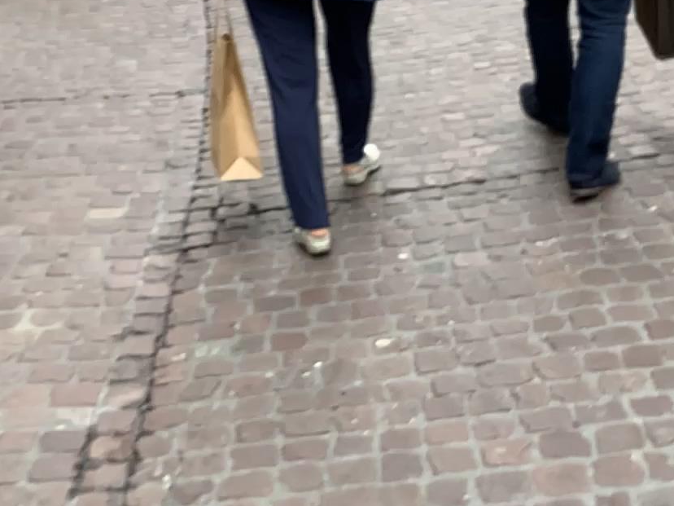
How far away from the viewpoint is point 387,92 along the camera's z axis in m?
4.93

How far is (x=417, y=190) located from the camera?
4.00 metres

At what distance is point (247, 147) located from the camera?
4.42m

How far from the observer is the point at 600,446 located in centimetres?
256

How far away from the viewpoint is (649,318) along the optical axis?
3.01 metres

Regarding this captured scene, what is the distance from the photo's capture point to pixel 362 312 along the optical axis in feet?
10.8

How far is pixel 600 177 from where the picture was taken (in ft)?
12.2

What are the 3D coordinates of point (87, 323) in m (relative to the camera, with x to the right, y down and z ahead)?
(-0.65, 0.18, 3.39)

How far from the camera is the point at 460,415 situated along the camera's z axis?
9.00 feet

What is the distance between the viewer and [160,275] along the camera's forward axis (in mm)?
3654
